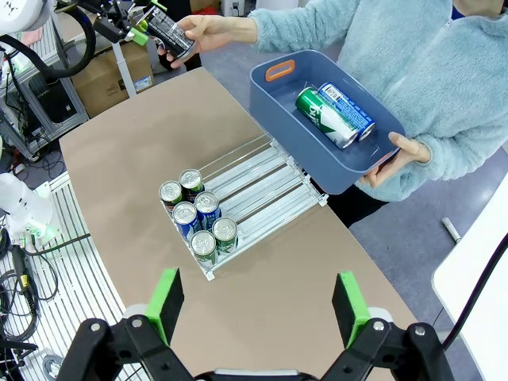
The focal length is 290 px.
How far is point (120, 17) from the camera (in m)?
0.385
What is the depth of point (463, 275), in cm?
70.8
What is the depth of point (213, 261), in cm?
63.2
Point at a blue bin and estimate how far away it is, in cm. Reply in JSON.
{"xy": [278, 81], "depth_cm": 56.7}
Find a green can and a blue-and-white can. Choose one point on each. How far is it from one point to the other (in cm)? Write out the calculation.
Green can: at (225, 229), depth ≈ 58.1 cm
Blue-and-white can: at (184, 212), depth ≈ 58.8 cm
Difference across the image ≈ 9.3 cm
Depth difference = 58.8 − 58.1 = 0.7 cm
Straight-line distance = √(difference across the image² + depth difference²) = √(9.3² + 0.7²) = 9.3 cm
